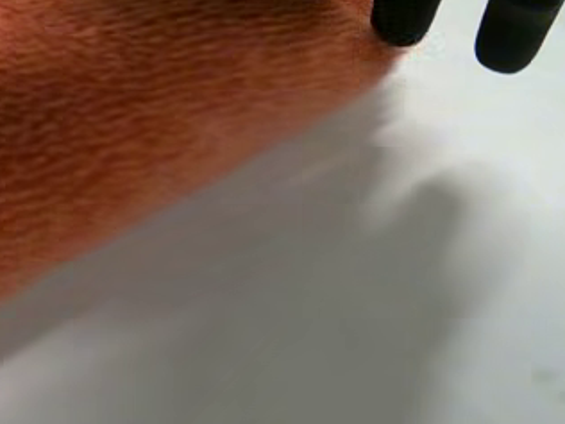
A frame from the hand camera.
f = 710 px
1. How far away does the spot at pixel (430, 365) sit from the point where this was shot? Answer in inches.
Around 5.6 inches.
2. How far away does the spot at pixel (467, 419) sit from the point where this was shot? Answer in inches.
Around 5.2 inches.
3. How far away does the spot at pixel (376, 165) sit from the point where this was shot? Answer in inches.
Around 7.8 inches.
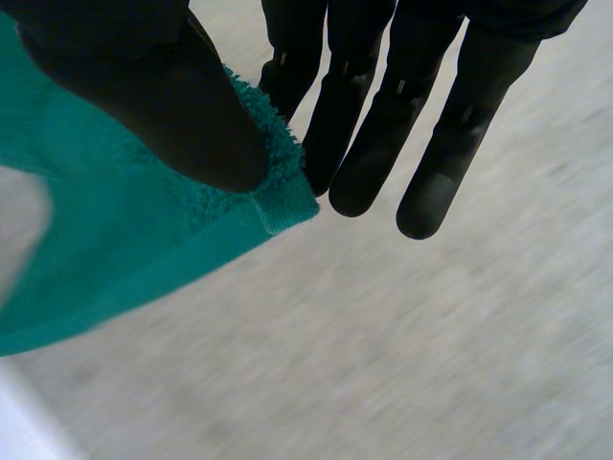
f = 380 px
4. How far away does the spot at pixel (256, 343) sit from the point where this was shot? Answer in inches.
Around 21.8 inches.
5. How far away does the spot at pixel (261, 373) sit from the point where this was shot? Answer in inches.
Around 21.5 inches.
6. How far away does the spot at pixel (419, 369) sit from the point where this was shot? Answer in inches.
Around 22.1 inches.
